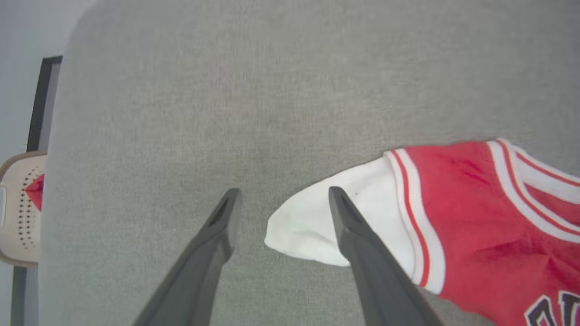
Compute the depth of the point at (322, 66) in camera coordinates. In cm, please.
About 20.6 centimeters
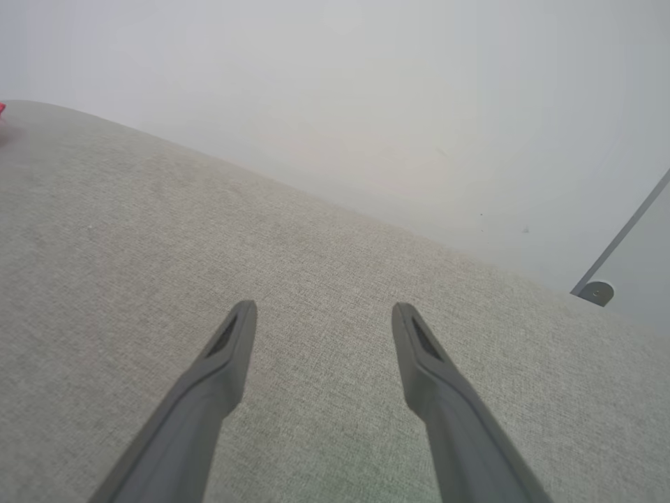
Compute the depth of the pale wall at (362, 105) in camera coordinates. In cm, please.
About 50.9 centimeters
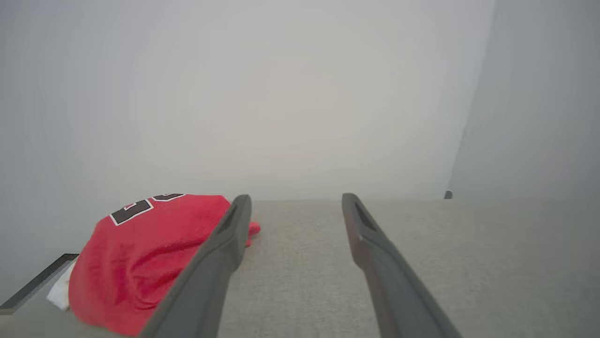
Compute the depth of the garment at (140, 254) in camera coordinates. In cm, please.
About 24.0 centimeters
